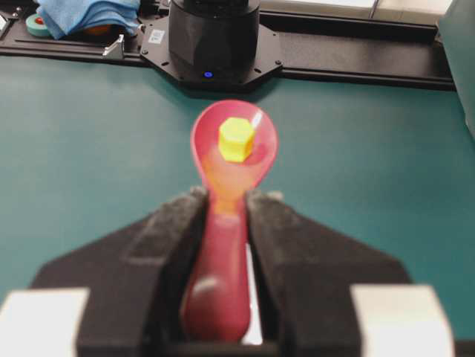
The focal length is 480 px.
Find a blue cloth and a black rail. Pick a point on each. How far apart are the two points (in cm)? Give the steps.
Blue cloth: pixel (85, 13), depth ≈ 70.5 cm
Black rail: pixel (355, 56), depth ≈ 77.5 cm
Difference across the image ≈ 41.5 cm
Depth difference = 77.5 - 70.5 = 7.0 cm
Distance = √(difference across the image² + depth difference²) = √(41.5² + 7.0²) = 42.1 cm
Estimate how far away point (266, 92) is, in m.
0.678
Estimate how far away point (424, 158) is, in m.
0.611
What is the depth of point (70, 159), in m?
0.547
